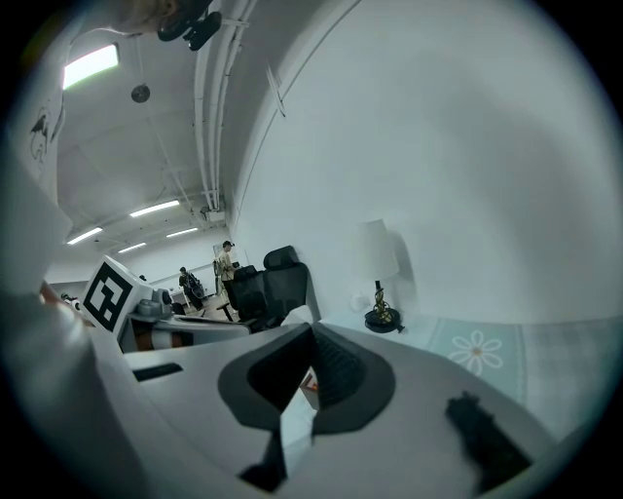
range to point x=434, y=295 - 404 millimetres
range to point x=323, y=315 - 1061 millimetres
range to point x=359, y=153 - 510 millimetres
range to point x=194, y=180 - 2820 millimetres
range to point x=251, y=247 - 2366 millimetres
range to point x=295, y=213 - 1024 millimetres
